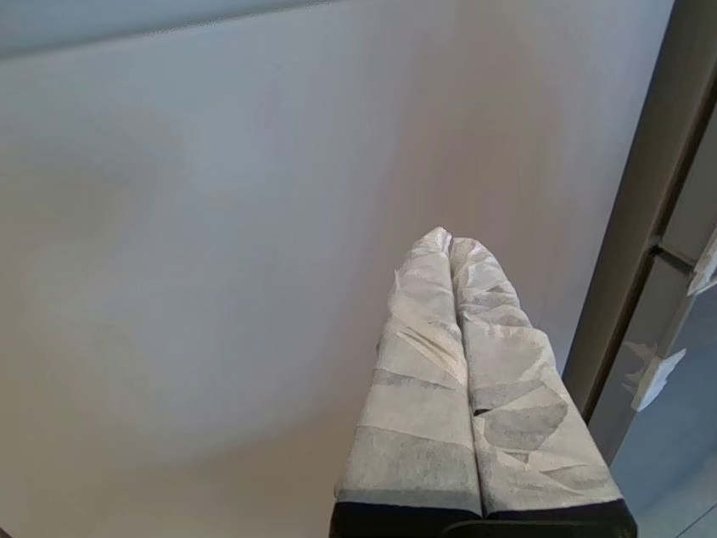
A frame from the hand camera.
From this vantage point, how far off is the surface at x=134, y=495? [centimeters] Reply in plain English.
The distance from the camera to the surface at x=134, y=495 is 38.9cm.
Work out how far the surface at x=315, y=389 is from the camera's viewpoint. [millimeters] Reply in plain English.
The z-distance from the camera to the surface at x=315, y=389 is 419mm.
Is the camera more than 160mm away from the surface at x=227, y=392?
yes
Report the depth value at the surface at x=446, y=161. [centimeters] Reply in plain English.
From the lens, the surface at x=446, y=161 is about 35.3cm away.
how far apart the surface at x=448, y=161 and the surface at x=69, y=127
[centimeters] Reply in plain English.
From the surface at x=448, y=161 to the surface at x=69, y=127 it is 21.2cm.
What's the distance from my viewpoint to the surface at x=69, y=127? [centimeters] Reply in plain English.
The camera is separated from the surface at x=69, y=127 by 24.0cm.
